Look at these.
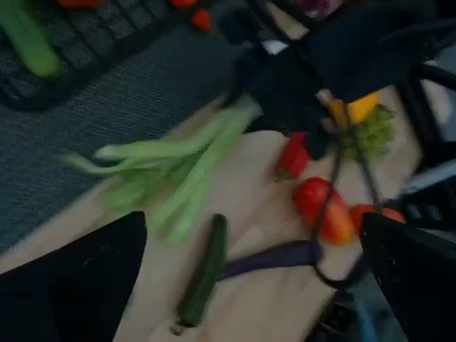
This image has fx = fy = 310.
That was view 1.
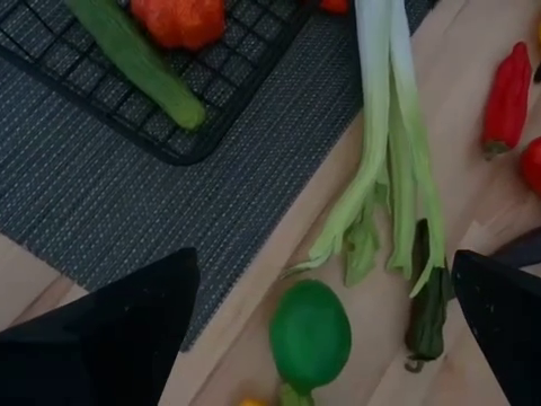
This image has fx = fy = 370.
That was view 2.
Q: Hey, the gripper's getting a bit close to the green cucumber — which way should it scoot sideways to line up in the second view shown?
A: left
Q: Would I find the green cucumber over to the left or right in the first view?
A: left
